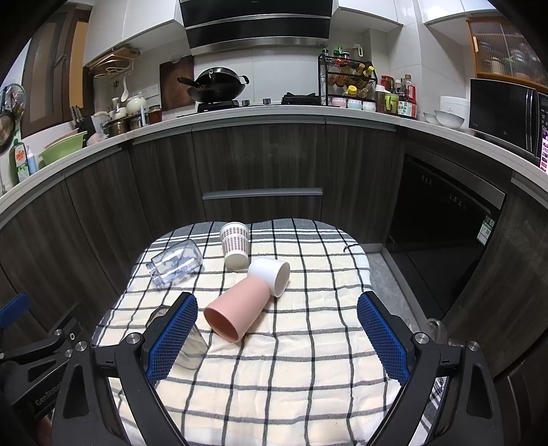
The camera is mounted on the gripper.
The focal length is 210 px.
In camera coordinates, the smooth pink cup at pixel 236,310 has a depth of 0.296 metres.
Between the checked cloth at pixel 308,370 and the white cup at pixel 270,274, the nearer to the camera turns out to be the checked cloth.
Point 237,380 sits 0.254 metres from the camera.
